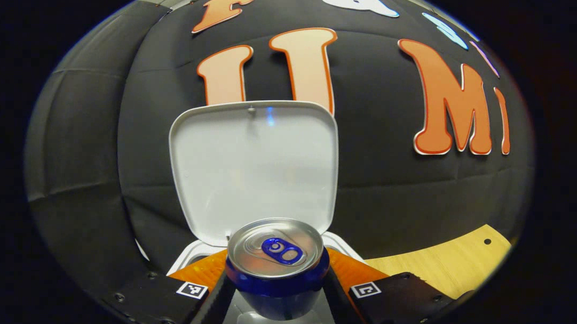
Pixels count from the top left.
Question: How far does the camera sit from the bin near (182, 260)?
A. 32.4 cm
B. 15.4 cm
Answer: B. 15.4 cm

Question: How far does the camera sit from the can near (276, 264)?
A. 4.4 cm
B. 7.9 cm
C. 2.5 cm
Answer: B. 7.9 cm

Question: How far does the camera sit from the surface at (355, 107)?
A. 30.5 cm
B. 71.9 cm
C. 46.8 cm
D. 110.5 cm
Answer: A. 30.5 cm

Question: How far does the camera sit from the surface at (161, 204)?
A. 23.0 cm
B. 7.8 cm
C. 39.6 cm
D. 13.4 cm
Answer: C. 39.6 cm

Question: How far does the camera sit from the surface at (224, 129)?
A. 11.0 cm
B. 19.0 cm
C. 56.1 cm
D. 32.6 cm
Answer: B. 19.0 cm

Question: How far does the camera sit from the surface at (174, 220)?
A. 20.9 cm
B. 41.9 cm
Answer: B. 41.9 cm

Question: I'd like to know which is nearer the camera: the surface at (404, 224) or the surface at (394, 61).
A. the surface at (404, 224)
B. the surface at (394, 61)
Answer: B. the surface at (394, 61)

Question: Next, the distance between the surface at (404, 224) and the bin near (182, 260).
A. 25.3 cm
B. 35.6 cm
C. 50.1 cm
Answer: C. 50.1 cm

